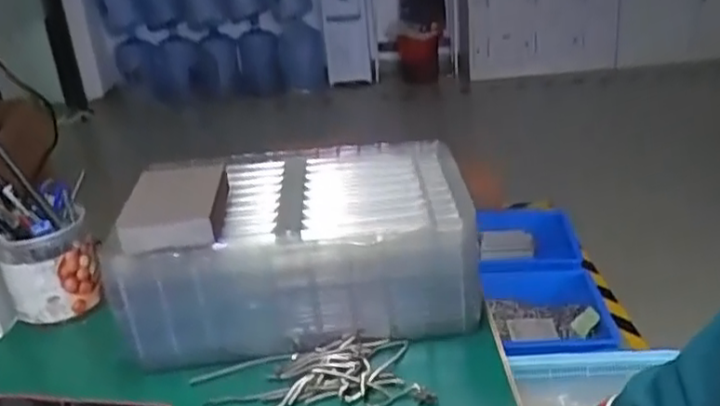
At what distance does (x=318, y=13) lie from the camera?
6.662ft

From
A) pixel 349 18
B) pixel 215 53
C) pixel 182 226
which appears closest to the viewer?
pixel 182 226

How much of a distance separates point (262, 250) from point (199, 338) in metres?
0.089

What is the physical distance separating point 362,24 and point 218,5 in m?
0.527

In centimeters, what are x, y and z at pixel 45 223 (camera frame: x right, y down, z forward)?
(-26.2, 1.7, 56.9)

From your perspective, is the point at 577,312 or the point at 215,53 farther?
the point at 215,53

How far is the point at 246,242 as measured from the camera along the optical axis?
0.502m

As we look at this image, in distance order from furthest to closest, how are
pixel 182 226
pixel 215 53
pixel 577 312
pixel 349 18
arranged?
pixel 215 53 > pixel 349 18 > pixel 577 312 > pixel 182 226

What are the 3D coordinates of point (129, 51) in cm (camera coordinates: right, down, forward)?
(-84.6, -55.5, 251.6)

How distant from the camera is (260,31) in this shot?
7.435 feet

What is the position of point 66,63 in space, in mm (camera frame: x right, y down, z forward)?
(-1063, -503, 2481)

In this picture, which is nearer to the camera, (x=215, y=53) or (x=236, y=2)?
(x=236, y=2)

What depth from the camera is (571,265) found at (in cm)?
158.9

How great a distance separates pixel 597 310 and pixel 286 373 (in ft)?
3.889

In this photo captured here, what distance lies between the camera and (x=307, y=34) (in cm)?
215.0

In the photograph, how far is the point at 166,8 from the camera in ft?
7.832

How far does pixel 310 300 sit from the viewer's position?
51.4 cm

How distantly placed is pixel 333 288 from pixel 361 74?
2017mm

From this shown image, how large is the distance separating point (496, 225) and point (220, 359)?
1438 millimetres

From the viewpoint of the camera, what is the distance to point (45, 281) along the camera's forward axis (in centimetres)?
57.5

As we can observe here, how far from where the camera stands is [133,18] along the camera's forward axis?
7.793 ft

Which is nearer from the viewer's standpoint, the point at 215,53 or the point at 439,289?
the point at 439,289

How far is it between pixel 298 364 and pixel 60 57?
2.292 meters
